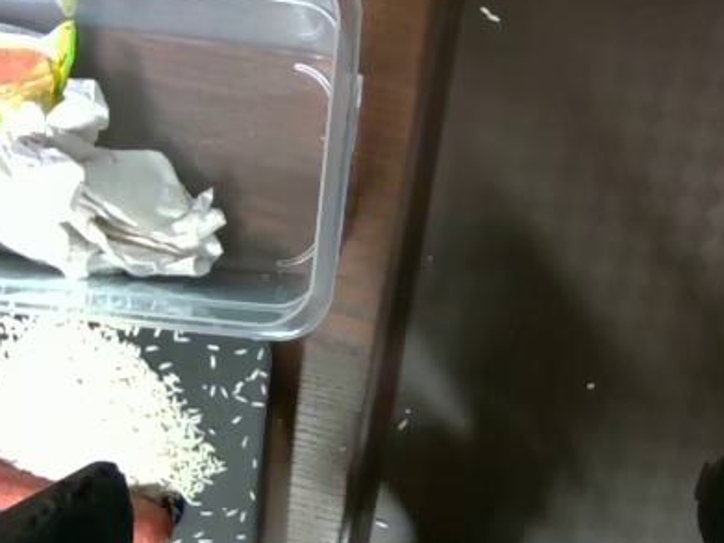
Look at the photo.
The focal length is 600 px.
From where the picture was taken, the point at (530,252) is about 29.9 centimeters away.
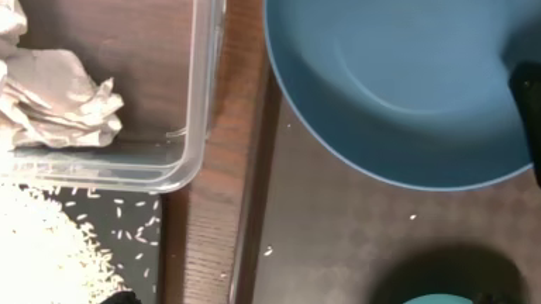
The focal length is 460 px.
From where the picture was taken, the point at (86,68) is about 30.4 centimeters away.
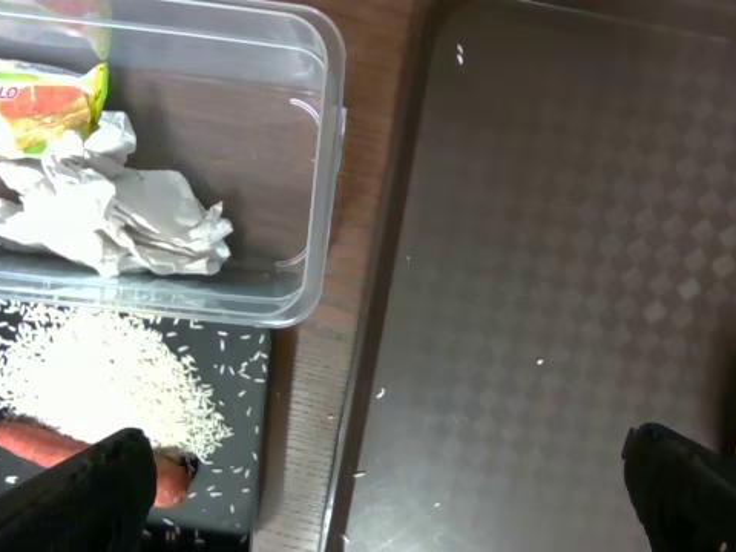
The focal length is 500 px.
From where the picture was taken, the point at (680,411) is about 30.5 centimeters away.
